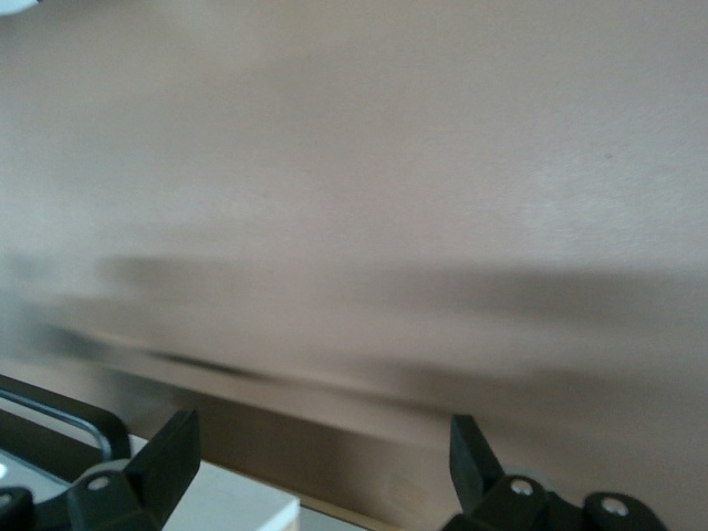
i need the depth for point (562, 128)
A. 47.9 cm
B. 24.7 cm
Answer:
B
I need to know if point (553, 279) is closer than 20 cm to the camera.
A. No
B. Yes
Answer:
A
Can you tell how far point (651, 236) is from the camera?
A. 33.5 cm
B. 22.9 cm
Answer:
B
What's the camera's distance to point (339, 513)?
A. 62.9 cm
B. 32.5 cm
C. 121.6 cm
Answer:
B
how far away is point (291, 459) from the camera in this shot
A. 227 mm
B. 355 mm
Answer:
B
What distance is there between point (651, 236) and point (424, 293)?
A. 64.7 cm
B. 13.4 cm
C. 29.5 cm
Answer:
B
